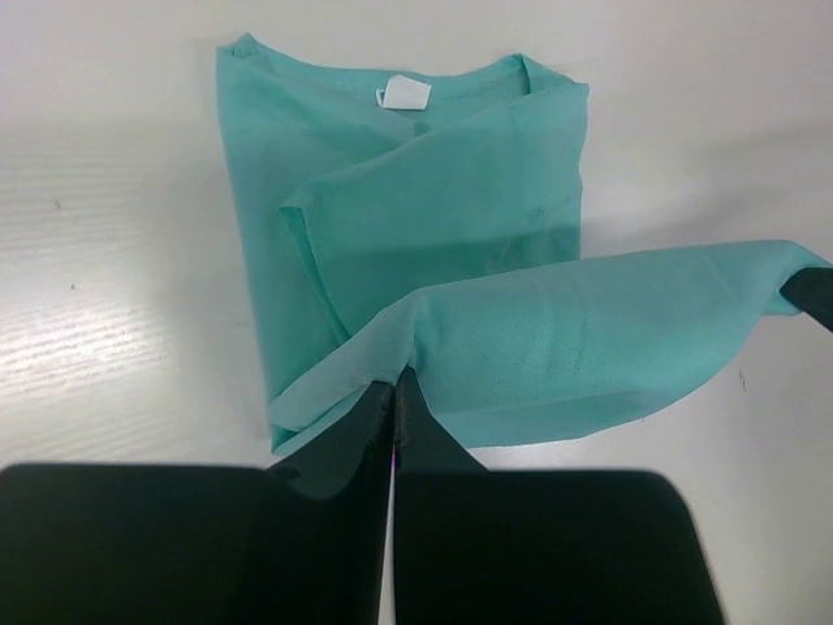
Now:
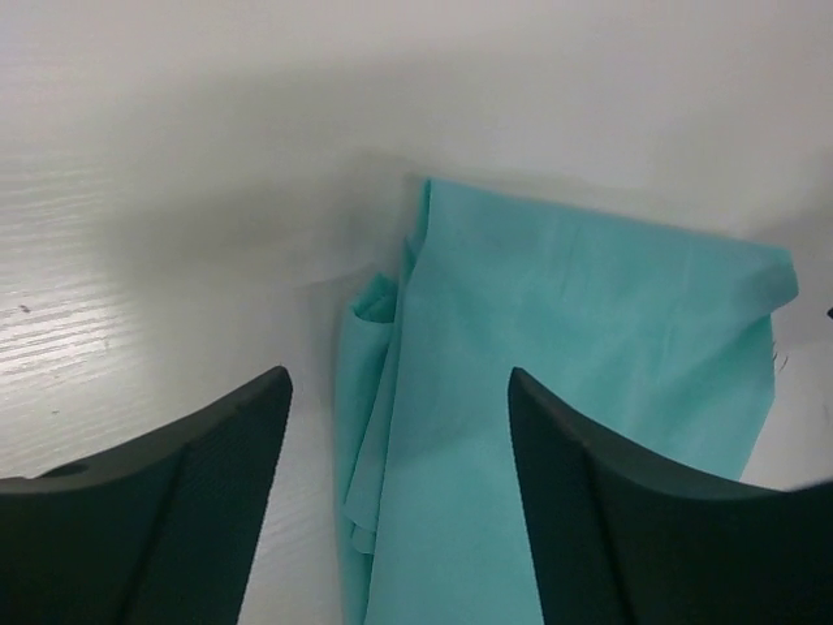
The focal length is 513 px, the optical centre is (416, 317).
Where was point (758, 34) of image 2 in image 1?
[655, 48]
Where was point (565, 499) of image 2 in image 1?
on the gripper
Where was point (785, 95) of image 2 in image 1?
[683, 98]
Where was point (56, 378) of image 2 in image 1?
[78, 253]
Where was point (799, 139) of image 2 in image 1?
[699, 136]
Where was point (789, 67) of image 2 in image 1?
[685, 76]
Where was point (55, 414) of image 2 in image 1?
[75, 281]
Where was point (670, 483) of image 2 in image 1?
on the gripper
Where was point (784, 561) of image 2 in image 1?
on the gripper
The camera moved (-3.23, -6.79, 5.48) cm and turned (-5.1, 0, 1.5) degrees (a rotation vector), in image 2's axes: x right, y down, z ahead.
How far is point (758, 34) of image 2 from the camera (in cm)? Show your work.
In image 1: (655, 48)
Lens distortion: small
Corrected for the turn = (655, 48) rotated by (5.1, 0, -1.5) degrees = (660, -20)
Shift in x = 660 − 758 = -98 px
Pixels from centre = 660 − 416 = 244 px
Depth = (focal length × move right − pixels from centre × move ahead) / shift = (513 × (-3.23) − 244 × 5.48) / (-98) = (-1656.99 − 1337.12) / (-98) = -2994.11 / (-98) = 30.6 cm
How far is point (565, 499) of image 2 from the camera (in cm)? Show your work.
In image 1: it moves with the camera, so can't triangulate
Depth by eye ≈ 8.9 cm
